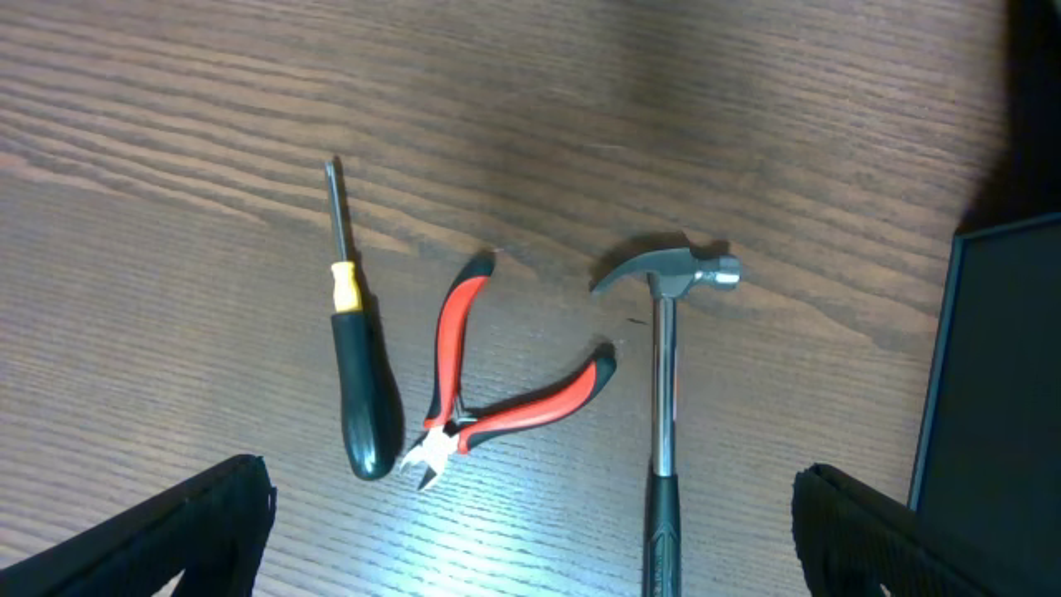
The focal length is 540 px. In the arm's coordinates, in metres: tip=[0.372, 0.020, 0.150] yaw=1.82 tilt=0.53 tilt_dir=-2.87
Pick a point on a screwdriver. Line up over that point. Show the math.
Screwdriver: at (370, 405)
Going straight down, the gripper lands at: (536, 397)
Gap right in the image ≈ -0.074 m
Gap up in the image ≈ -0.003 m
Image right, in the arm's axes = (cos(yaw), sin(yaw)) = (cos(1.82), sin(1.82)) = (-0.247, 0.969)
Image up, in the arm's axes = (-sin(yaw), cos(yaw)) = (-0.969, -0.247)
Move = gap right × image right + gap up × image up = -0.074 × (-0.247, 0.969) + (-0.003) × (-0.969, -0.247) = (0.021, -0.071) m
New position = tip + move = (0.372, 0.020) + (0.021, -0.071) = (0.393, -0.051) m
Distance to move = √(0.021² + (-0.071)²) = 0.074 m
Lined up to begin with (within 0.02 m)? 0.074 ≥ 0.02, so no
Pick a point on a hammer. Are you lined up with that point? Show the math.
Hammer: at (675, 271)
Going straight down, the gripper lands at: (536, 397)
Gap right in the image ≈ 0.062 m
Gap up in the image ≈ 0.058 m
Image right, in the arm's axes = (cos(yaw), sin(yaw)) = (cos(1.82), sin(1.82)) = (-0.247, 0.969)
Image up, in the arm's axes = (-sin(yaw), cos(yaw)) = (-0.969, -0.247)
Move = gap right × image right + gap up × image up = 0.062 × (-0.247, 0.969) + 0.058 × (-0.969, -0.247) = (-0.072, 0.046) m
New position = tip + move = (0.372, 0.020) + (-0.072, 0.046) = (0.300, 0.066) m
Distance to move = √((-0.072)² + 0.046²) = 0.085 m
Lined up (within 0.02 m)? 0.085 ≥ 0.02, so no
